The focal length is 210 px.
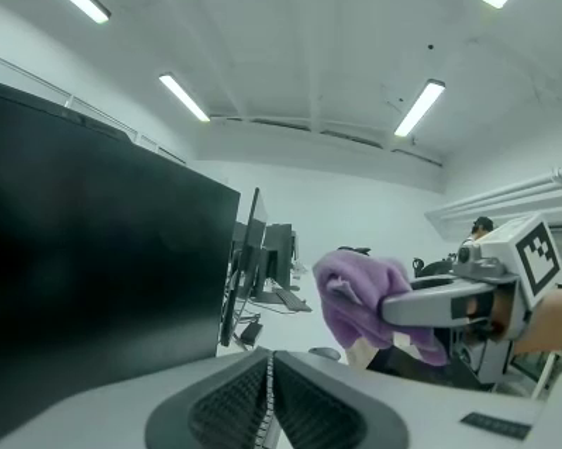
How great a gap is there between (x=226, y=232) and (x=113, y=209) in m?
0.189

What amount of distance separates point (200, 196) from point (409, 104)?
3.925 metres

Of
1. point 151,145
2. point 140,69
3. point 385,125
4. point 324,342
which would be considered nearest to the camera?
point 324,342

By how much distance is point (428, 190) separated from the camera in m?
4.063

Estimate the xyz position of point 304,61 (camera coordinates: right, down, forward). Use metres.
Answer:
(0.360, -2.355, 2.701)

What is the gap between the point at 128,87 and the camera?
2406mm

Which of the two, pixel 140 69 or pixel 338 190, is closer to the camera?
pixel 140 69

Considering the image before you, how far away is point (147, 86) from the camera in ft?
8.932

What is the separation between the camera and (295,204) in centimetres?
412.2

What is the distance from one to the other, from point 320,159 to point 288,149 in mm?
691

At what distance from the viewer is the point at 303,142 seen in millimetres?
4351

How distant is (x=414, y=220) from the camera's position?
397.1cm

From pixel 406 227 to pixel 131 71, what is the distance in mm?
5389

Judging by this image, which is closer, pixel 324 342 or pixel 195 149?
pixel 324 342

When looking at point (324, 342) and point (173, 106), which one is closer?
point (324, 342)

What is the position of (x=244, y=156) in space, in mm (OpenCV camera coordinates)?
(-751, -1419, 4337)

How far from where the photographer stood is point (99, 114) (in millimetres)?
2075

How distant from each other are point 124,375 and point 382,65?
11.557 feet

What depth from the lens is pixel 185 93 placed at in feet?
8.444

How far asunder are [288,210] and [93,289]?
13.075 feet

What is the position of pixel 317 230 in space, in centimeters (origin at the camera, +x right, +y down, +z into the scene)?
(69.7, 10.2, 402.5)

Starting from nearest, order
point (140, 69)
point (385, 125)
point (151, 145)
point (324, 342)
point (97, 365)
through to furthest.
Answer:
point (97, 365), point (324, 342), point (140, 69), point (151, 145), point (385, 125)

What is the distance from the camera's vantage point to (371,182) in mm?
4141
